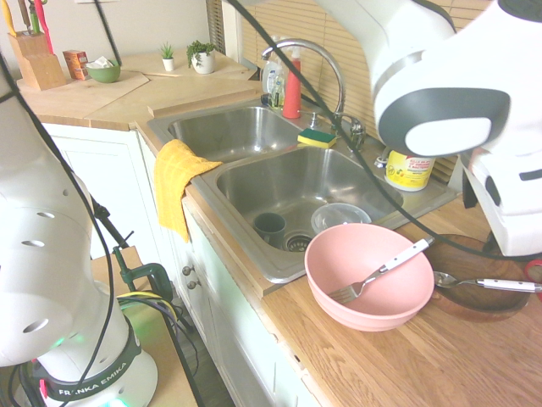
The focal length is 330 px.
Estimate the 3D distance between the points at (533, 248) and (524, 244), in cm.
1.5
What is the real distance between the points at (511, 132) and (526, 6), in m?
0.108
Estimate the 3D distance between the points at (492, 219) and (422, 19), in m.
0.243
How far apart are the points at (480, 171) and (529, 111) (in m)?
0.084
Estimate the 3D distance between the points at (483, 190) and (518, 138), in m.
0.114
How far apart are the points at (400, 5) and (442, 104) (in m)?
0.133
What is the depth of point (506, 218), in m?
0.341
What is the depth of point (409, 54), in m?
0.311
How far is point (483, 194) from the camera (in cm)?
41.4
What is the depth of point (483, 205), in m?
0.417
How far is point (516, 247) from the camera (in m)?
0.354
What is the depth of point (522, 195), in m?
0.322
